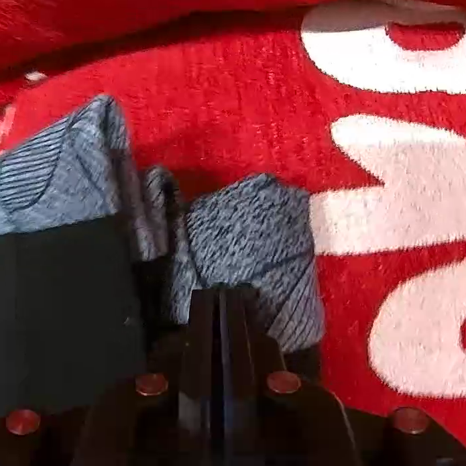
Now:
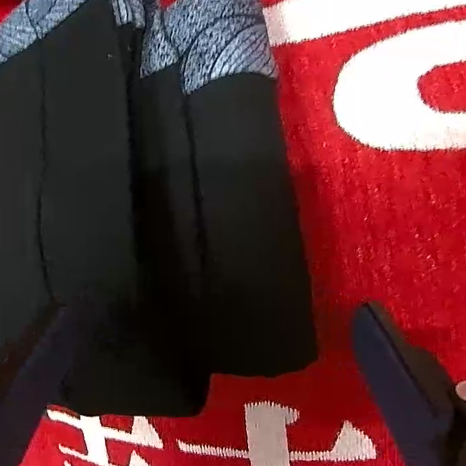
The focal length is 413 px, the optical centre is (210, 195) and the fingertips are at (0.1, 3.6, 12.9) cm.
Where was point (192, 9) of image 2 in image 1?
[234, 239]
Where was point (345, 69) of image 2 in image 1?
[389, 300]
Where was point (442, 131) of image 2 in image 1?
out of view
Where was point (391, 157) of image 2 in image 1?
[417, 403]
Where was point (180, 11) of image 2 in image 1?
[214, 233]
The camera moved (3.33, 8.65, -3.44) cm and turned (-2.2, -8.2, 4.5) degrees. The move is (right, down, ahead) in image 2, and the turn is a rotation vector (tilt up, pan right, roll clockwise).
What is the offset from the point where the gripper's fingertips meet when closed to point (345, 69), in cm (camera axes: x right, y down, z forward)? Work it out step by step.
In image 1: (389, 300)
Lens distortion: too large to triangulate
Estimated depth: about 17.3 cm
Right of the camera: about 6.1 cm
Down from the camera: about -5.7 cm
Offset = (right, down, depth) - fingertips = (6.1, -5.7, 17.3) - (0.1, 3.6, 12.9) = (6.0, -9.3, 4.4) cm
Between the fingers? no
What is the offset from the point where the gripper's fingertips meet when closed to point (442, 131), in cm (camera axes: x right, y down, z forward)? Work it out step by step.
In image 1: out of view, so can't triangulate
Estimated depth: about 15.0 cm
Right of the camera: about 9.6 cm
Down from the camera: about -2.6 cm
Offset = (right, down, depth) - fingertips = (9.6, -2.6, 15.0) - (0.1, 3.6, 12.9) = (9.5, -6.2, 2.1) cm
Between the fingers? no
